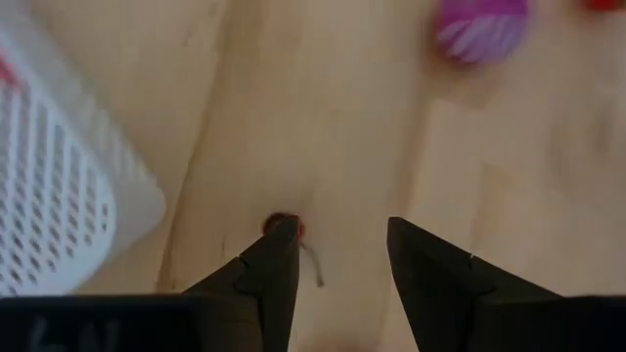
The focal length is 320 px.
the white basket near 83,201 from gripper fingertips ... 150 millimeters
